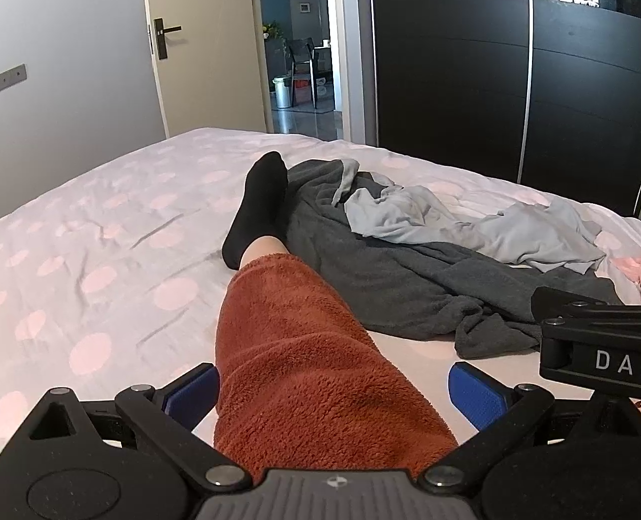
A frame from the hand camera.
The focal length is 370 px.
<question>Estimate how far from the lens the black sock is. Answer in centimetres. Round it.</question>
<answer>Approximately 56 cm</answer>
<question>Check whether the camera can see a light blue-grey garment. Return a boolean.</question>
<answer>True</answer>
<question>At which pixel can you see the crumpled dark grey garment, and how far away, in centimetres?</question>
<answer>(384, 273), 48 cm</answer>
